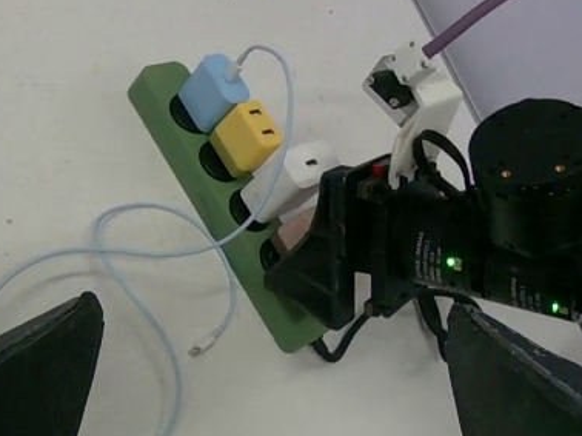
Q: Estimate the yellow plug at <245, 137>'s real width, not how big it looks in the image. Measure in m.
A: 0.049 m.
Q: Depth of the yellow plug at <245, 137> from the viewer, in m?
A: 0.440 m.
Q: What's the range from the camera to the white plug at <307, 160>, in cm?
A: 43.4 cm.
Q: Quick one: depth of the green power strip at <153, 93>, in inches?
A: 18.2 in.
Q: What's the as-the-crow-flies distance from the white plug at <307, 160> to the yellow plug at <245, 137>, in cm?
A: 4.8 cm.
